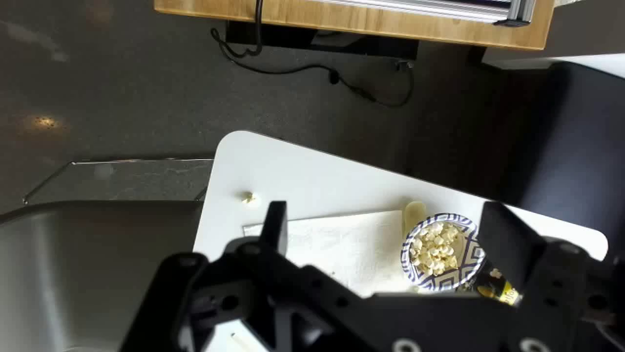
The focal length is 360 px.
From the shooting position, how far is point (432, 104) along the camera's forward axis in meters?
1.43

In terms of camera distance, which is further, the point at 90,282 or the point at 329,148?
the point at 329,148

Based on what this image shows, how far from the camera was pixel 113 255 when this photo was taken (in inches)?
37.96

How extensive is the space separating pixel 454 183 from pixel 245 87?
93.9 cm

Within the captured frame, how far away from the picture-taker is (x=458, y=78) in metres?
1.41

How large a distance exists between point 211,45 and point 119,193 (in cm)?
67.9

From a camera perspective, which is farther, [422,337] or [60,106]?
[60,106]

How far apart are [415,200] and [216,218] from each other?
1.155 ft

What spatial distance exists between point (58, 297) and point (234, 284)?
1134 millimetres

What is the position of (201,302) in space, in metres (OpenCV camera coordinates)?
(-0.031, 0.034, 0.099)

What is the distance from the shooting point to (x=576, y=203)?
106.1cm

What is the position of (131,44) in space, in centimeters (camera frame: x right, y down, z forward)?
(-66.1, -47.8, 129.0)

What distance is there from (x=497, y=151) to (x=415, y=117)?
329 millimetres

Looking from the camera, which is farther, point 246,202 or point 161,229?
point 161,229

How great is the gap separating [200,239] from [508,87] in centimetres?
128.2

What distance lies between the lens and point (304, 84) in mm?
1375

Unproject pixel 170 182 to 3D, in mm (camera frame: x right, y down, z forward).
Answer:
(-568, 20, 1413)

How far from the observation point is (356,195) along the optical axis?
62.6cm

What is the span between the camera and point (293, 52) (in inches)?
52.87

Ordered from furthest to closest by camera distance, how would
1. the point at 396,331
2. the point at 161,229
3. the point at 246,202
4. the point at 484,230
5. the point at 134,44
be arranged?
the point at 134,44 > the point at 161,229 > the point at 246,202 > the point at 484,230 > the point at 396,331

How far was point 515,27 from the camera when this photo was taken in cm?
62.1

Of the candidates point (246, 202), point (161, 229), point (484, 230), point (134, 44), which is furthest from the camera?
point (134, 44)

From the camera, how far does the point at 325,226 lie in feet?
2.08
